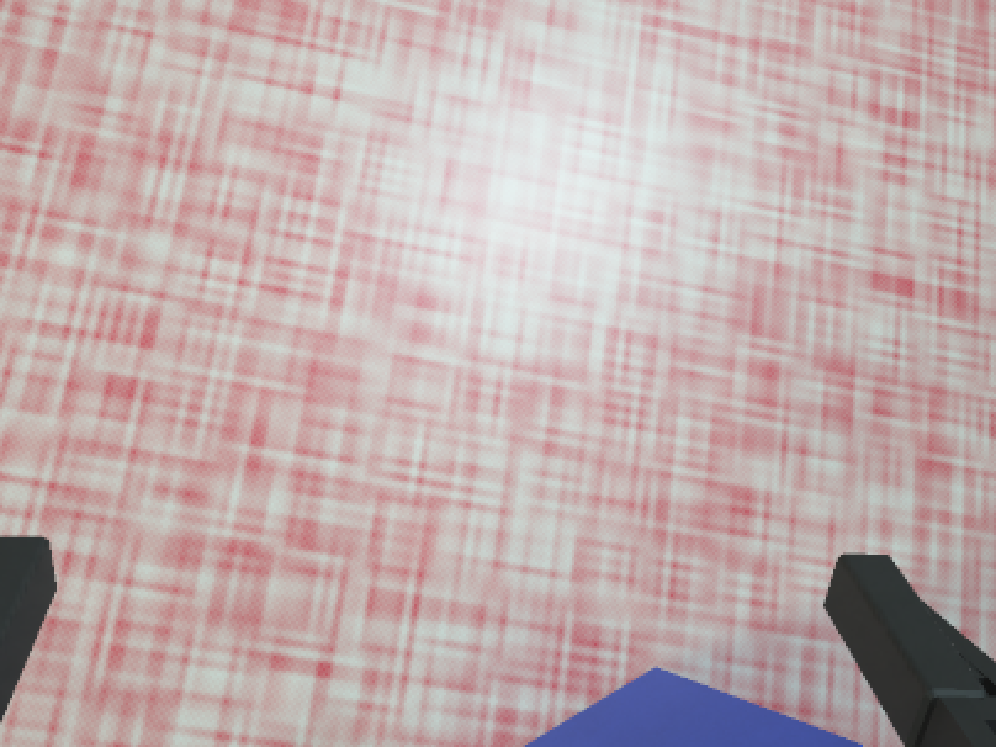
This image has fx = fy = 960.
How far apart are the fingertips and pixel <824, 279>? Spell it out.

nineteen centimetres

